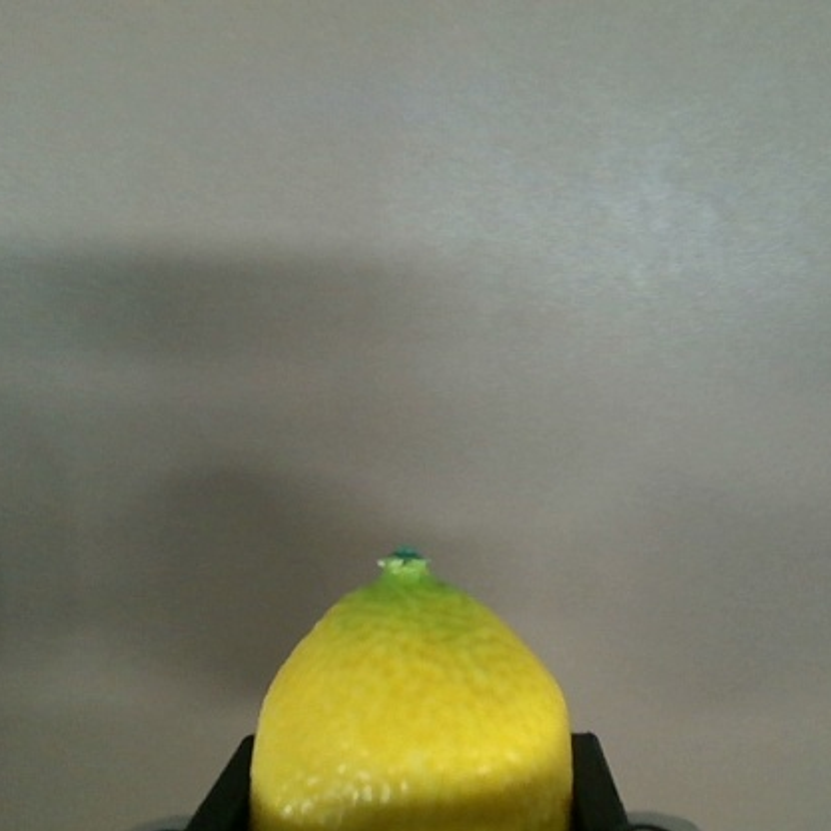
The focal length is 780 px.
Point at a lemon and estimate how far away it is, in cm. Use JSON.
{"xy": [412, 774], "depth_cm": 11.1}
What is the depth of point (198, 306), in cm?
24.3
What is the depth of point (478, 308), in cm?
24.8
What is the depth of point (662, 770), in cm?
29.8
